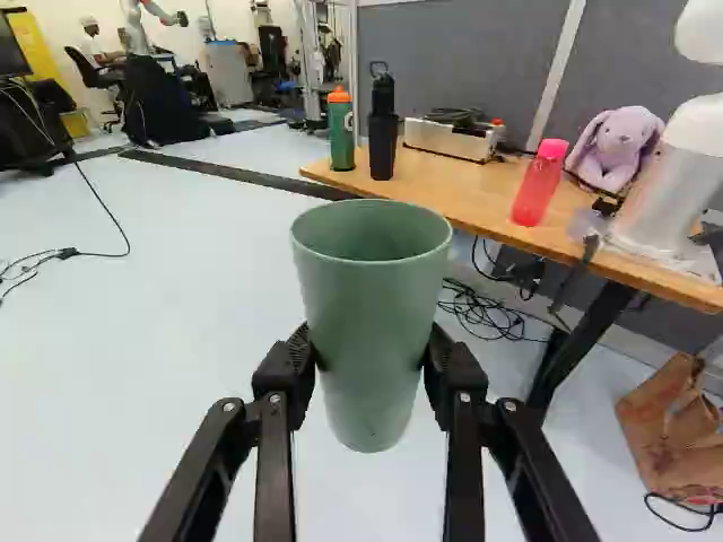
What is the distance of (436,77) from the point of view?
3.458ft

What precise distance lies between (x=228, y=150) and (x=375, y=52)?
2.967 metres

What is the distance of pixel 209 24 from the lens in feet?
16.209

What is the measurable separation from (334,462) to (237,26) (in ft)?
25.342

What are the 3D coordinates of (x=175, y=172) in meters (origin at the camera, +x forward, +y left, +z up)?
(2.750, 2.030, 1.134)

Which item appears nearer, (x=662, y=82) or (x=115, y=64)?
(x=662, y=82)

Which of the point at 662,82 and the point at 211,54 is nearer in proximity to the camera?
the point at 662,82

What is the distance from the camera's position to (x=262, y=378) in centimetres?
12.8

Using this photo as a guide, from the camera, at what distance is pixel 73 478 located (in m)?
0.749

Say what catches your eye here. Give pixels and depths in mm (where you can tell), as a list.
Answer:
- plush rabbit [616,148]: 661 mm
- metal case [450,138]: 941 mm
- green cup [372,323]

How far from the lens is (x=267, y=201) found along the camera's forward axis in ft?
7.333

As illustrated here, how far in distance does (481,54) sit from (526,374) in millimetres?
1183

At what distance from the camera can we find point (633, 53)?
2.323 feet

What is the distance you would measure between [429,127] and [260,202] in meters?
1.688

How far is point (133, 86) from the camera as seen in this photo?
10.092 feet

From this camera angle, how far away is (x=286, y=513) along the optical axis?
0.265ft

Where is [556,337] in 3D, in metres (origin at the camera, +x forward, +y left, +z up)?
(1.153, -0.792, -0.237)

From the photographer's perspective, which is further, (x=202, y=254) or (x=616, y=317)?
(x=202, y=254)
